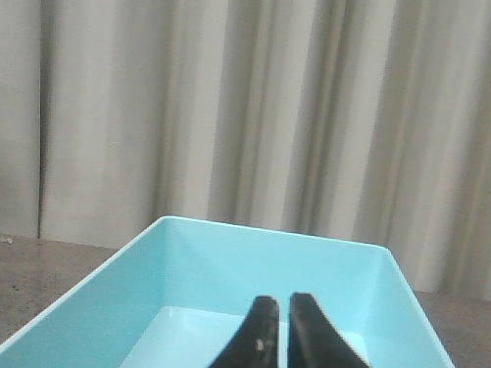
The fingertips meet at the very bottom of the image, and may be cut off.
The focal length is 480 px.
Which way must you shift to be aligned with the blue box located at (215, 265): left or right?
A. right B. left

B. left

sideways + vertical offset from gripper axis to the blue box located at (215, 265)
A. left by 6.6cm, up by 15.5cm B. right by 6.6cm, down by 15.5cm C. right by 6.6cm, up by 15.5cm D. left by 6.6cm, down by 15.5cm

D. left by 6.6cm, down by 15.5cm

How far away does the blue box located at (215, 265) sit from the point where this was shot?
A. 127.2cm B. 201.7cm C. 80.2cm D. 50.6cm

D. 50.6cm

